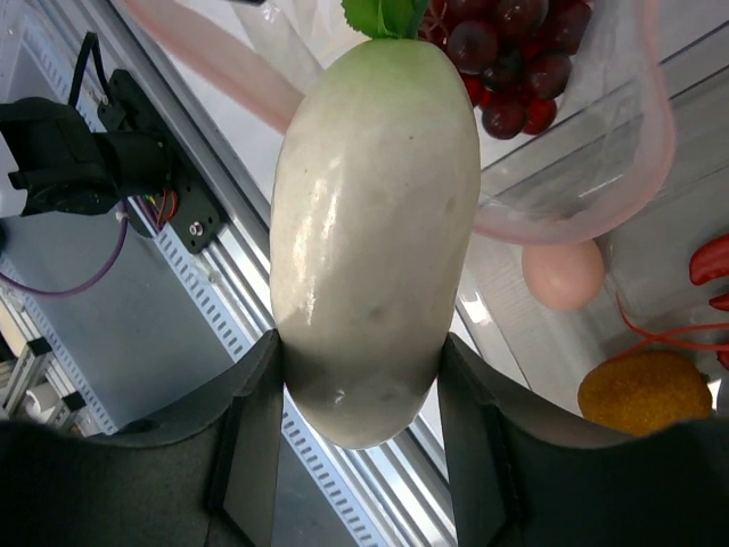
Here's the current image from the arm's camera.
The image puts the spot at (x=409, y=373) at a depth of 12.7 centimetres.
The camera's distance to the spot at (x=322, y=514) comes out to 49.3 centimetres.
The spot at (x=540, y=370) and the spot at (x=409, y=373) sit about 23.6 centimetres from each other.
